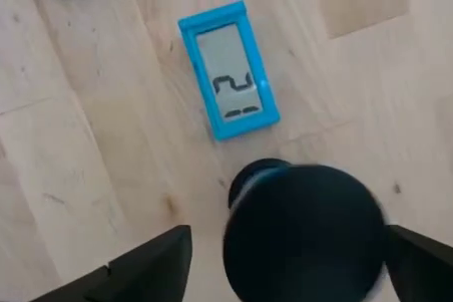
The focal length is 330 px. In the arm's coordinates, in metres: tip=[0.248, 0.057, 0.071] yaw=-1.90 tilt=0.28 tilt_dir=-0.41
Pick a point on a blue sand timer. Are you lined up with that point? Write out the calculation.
Blue sand timer: at (303, 242)
Spot straight below the gripper: (286, 238)
Error right in the picture ≈ 0.002 m
Error up in the picture ≈ 0.004 m
Picture right, in the arm's axes = (cos(yaw), sin(yaw)) = (cos(-1.90), sin(-1.90)) = (-0.323, -0.946)
Picture up, in the arm's axes = (-sin(yaw), cos(yaw)) = (0.946, -0.323)
Move = error right * picture right + error up * picture up = 0.002 * (-0.323, -0.946) + 0.004 * (0.946, -0.323) = (0.003, -0.003) m
Goal = tip + move = (0.248, 0.057) + (0.003, -0.003) = (0.251, 0.054) m
Length of the move = sqrt(0.003^2 + (-0.003)^2) = 0.004 m
Lined up (within 0.02 m)? 0.004 < 0.02, so yes
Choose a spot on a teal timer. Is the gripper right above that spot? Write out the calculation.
Teal timer: at (230, 68)
Spot straight below the gripper: (286, 238)
Error right in the picture ≈ -0.023 m
Error up in the picture ≈ 0.073 m
Picture right, in the arm's axes = (cos(yaw), sin(yaw)) = (cos(-1.90), sin(-1.90)) = (-0.323, -0.946)
Picture up, in the arm's axes = (-sin(yaw), cos(yaw)) = (0.946, -0.323)
Move = error right * picture right + error up * picture up = -0.023 * (-0.323, -0.946) + 0.073 * (0.946, -0.323) = (0.076, -0.002) m
Goal = tip + move = (0.248, 0.057) + (0.076, -0.002) = (0.324, 0.055) m
Length of the move = sqrt(0.076^2 + (-0.002)^2) = 0.076 m
Lined up (within 0.02 m)? 0.076 >= 0.02, so no
